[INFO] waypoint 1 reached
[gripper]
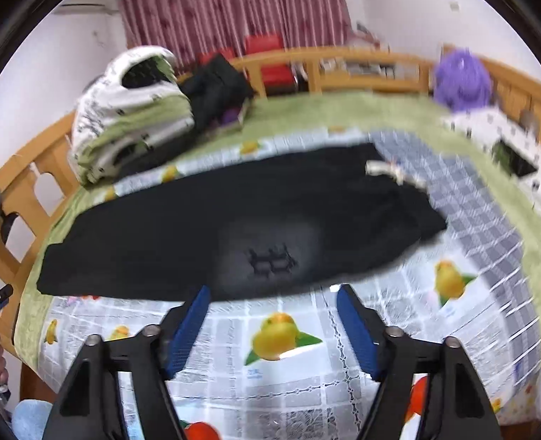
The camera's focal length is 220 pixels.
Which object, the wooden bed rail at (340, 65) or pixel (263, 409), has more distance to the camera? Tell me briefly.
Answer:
The wooden bed rail at (340, 65) is deeper.
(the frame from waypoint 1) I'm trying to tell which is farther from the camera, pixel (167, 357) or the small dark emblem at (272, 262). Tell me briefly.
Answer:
The small dark emblem at (272, 262), it's more distant.
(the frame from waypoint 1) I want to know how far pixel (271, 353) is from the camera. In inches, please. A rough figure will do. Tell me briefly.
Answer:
8 in.
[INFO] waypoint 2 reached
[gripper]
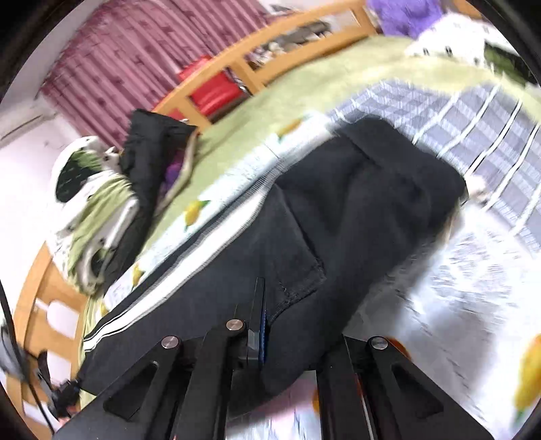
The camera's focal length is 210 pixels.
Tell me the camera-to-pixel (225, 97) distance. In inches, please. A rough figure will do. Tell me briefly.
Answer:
Depth: 51 in.
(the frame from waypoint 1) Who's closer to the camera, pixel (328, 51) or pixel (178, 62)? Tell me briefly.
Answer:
That would be pixel (328, 51).
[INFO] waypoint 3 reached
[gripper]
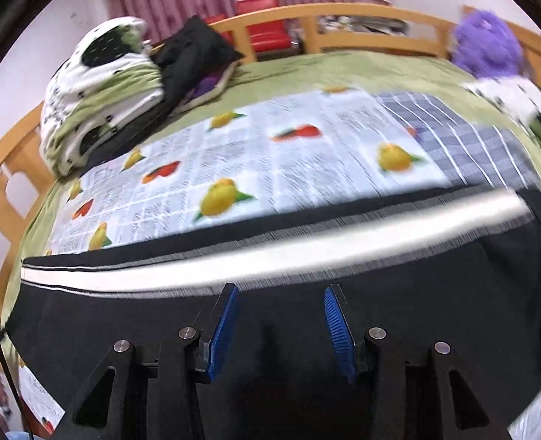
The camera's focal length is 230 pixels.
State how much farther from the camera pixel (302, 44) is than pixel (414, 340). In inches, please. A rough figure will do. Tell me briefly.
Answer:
Looks like 46 in.
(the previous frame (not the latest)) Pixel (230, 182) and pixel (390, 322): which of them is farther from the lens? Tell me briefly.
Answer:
Pixel (230, 182).
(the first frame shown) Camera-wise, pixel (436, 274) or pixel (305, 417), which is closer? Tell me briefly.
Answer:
Pixel (305, 417) is closest.
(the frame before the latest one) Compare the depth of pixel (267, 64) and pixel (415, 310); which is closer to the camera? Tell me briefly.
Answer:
Pixel (415, 310) is in front.
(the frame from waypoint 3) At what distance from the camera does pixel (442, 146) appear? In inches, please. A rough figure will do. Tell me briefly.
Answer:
Approximately 10 in.
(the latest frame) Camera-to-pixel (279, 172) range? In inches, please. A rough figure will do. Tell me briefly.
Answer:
The depth is 12 in.
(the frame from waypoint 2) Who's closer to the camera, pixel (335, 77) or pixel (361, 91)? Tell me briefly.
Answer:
Pixel (361, 91) is closer to the camera.
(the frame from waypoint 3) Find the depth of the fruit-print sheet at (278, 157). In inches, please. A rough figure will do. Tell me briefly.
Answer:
Approximately 12 in.
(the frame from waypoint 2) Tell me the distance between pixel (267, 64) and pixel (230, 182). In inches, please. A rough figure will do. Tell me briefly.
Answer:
approx 26 in
